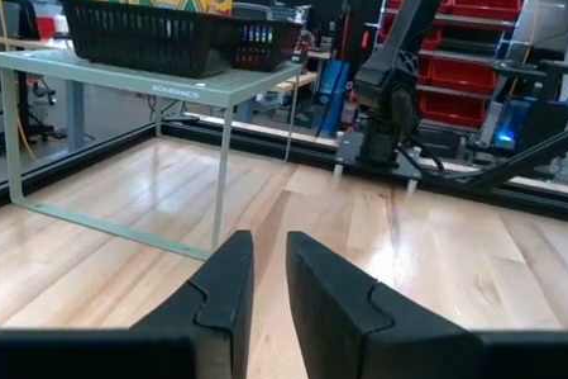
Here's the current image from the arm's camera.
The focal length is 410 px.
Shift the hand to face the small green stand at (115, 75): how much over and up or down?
Left by 10.9 cm, then up by 2.2 cm
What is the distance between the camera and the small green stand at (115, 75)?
Approximately 34.1 cm
